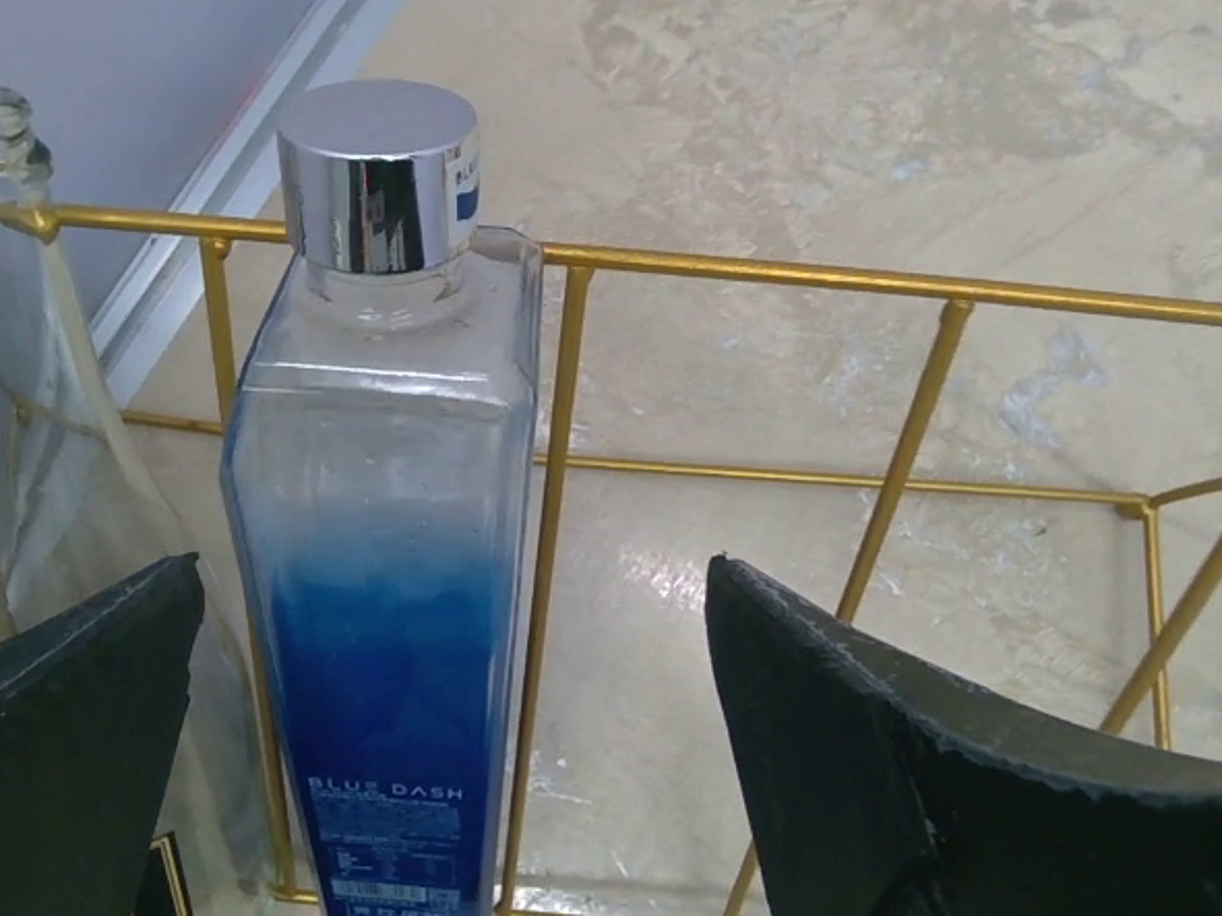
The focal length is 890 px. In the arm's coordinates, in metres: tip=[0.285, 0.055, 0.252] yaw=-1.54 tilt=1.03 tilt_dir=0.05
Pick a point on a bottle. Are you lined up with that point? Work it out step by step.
Bottle: pixel (379, 441)
Spot straight below the gripper: (460, 577)
Error right in the picture ≈ -0.013 m
Error up in the picture ≈ 0.022 m
Picture right, in the arm's axes = (cos(yaw), sin(yaw)) = (cos(-1.54), sin(-1.54)) = (0.031, -1.000)
Picture up, in the arm's axes = (-sin(yaw), cos(yaw)) = (1.000, 0.031)
Move = error right × picture right + error up × picture up = -0.013 × (0.031, -1.000) + 0.022 × (1.000, 0.031) = (0.022, 0.014) m
Target = tip + move = (0.285, 0.055) + (0.022, 0.014) = (0.307, 0.069) m
Length of the move = √(0.022² + 0.014²) = 0.026 m
Lined up (within 0.02 m)? 0.026 ≥ 0.02, so no
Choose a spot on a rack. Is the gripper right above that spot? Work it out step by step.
Rack: pixel (579, 259)
Spot straight below the gripper: (460, 577)
Error right in the picture ≈ 0.024 m
Error up in the picture ≈ 0.068 m
Picture right, in the arm's axes = (cos(yaw), sin(yaw)) = (cos(-1.54), sin(-1.54)) = (0.031, -1.000)
Picture up, in the arm's axes = (-sin(yaw), cos(yaw)) = (1.000, 0.031)
Move = error right × picture right + error up × picture up = 0.024 × (0.031, -1.000) + 0.068 × (1.000, 0.031) = (0.069, -0.022) m
Target = tip + move = (0.285, 0.055) + (0.069, -0.022) = (0.354, 0.033) m
Length of the move = √(0.069² + (-0.022)²) = 0.072 m
Lined up (within 0.02 m)? 0.072 ≥ 0.02, so no
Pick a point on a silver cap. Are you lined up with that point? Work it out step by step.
Silver cap: pixel (379, 135)
Spot straight below the gripper: (460, 577)
Error right in the picture ≈ -0.011 m
Error up in the picture ≈ 0.066 m
Picture right, in the arm's axes = (cos(yaw), sin(yaw)) = (cos(-1.54), sin(-1.54)) = (0.031, -1.000)
Picture up, in the arm's axes = (-sin(yaw), cos(yaw)) = (1.000, 0.031)
Move = error right × picture right + error up × picture up = -0.011 × (0.031, -1.000) + 0.066 × (1.000, 0.031) = (0.066, 0.013) m
Target = tip + move = (0.285, 0.055) + (0.066, 0.013) = (0.351, 0.068) m
Length of the move = √(0.066² + 0.013²) = 0.067 m
Lined up (within 0.02 m)? 0.067 ≥ 0.02, so no
